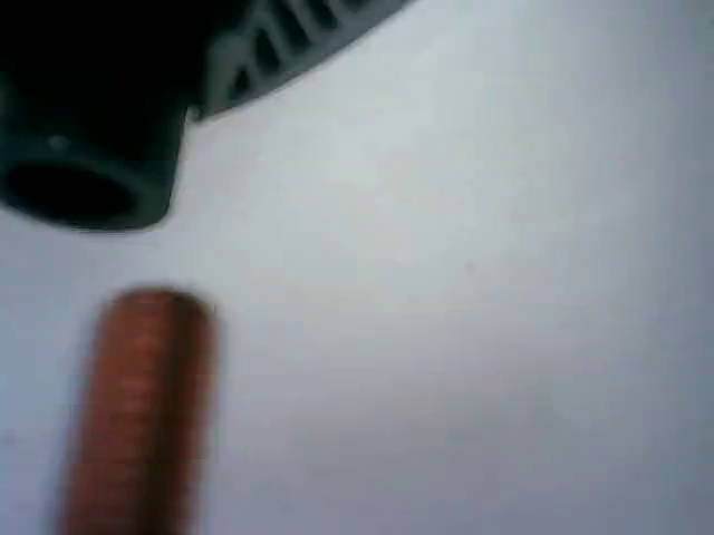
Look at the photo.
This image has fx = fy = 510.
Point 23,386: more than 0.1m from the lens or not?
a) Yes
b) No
a
